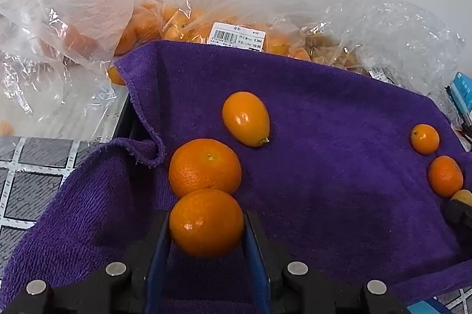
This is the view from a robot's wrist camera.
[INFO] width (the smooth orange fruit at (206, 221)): 30 mm
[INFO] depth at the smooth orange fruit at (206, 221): 100 mm
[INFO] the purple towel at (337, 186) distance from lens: 174 mm
